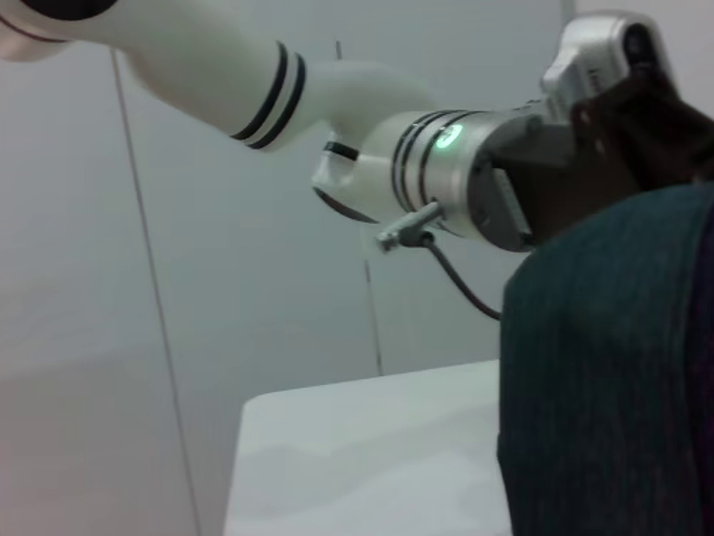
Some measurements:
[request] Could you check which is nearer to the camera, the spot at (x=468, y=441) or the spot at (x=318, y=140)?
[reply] the spot at (x=468, y=441)
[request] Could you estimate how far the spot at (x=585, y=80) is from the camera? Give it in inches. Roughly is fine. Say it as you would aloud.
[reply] sixteen inches
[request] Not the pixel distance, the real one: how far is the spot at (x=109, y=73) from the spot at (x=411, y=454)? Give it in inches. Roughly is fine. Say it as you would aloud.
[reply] forty-one inches
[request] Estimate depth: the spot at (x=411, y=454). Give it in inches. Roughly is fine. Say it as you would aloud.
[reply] twenty-five inches
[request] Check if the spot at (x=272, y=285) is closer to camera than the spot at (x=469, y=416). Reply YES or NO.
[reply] NO
